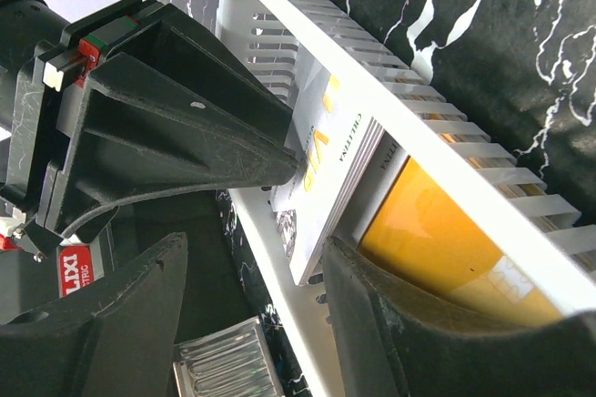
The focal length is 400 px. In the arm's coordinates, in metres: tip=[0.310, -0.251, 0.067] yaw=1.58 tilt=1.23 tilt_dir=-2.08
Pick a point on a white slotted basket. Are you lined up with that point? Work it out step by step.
White slotted basket: pixel (484, 176)
Spot straight below the gripper: (303, 232)
Offset right in the image ≈ 0.076 m
Offset up in the image ≈ 0.049 m
Image right, in the arm's axes = (cos(yaw), sin(yaw)) = (cos(1.58), sin(1.58)) = (-0.009, 1.000)
Image up, in the arm's axes = (-sin(yaw), cos(yaw)) = (-1.000, -0.009)
Move = offset right × image right + offset up × image up = 0.076 × (-0.009, 1.000) + 0.049 × (-1.000, -0.009) = (-0.050, 0.076) m
New position = tip + move = (0.310, -0.251) + (-0.050, 0.076) = (0.260, -0.175) m
Distance to move = √((-0.050)² + 0.076²) = 0.091 m
Lined up (within 0.02 m)? 0.091 ≥ 0.02, so no
